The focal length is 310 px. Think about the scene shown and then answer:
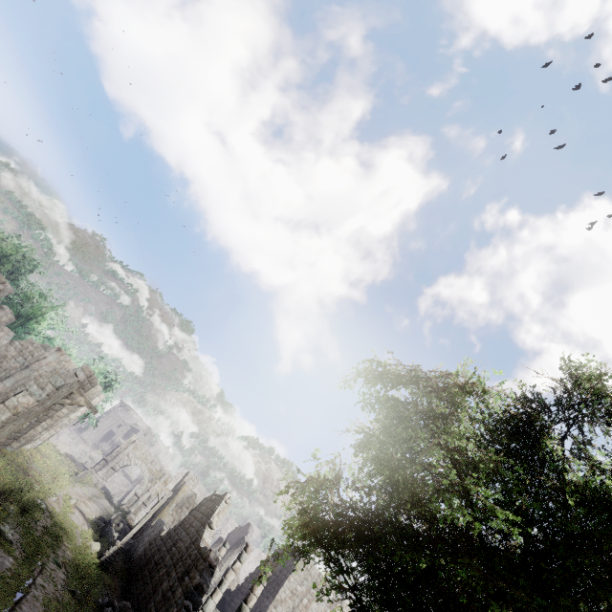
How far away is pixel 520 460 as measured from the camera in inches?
334

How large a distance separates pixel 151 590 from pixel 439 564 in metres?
18.1

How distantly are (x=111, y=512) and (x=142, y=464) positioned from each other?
7817 millimetres

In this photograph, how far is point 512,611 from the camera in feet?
14.2

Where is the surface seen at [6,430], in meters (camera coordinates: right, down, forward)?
(-10.36, 4.31, 10.58)

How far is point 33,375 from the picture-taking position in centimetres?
2519

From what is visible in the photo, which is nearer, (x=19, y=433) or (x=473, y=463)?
(x=473, y=463)

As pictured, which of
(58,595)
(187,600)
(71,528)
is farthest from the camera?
(71,528)

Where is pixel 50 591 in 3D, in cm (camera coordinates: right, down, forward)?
(-938, 1047, 1123)

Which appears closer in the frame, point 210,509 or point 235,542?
point 210,509

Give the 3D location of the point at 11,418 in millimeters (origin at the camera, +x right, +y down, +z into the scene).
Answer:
(-14692, 5614, 15289)

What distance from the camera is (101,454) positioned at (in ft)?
214

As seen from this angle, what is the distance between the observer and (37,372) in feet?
83.3

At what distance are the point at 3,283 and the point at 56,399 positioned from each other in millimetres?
17509

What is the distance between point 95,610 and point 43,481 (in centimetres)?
1149

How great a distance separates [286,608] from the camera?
23.2 metres

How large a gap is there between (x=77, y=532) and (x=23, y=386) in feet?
43.6

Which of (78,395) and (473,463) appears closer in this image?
(473,463)

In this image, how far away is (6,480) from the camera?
591 inches

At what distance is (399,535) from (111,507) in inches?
1477

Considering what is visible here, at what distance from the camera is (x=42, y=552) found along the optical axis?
1284 centimetres

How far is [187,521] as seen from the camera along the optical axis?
67.4 ft

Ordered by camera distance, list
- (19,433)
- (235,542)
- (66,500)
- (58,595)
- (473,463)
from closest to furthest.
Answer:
(473,463)
(58,595)
(19,433)
(66,500)
(235,542)
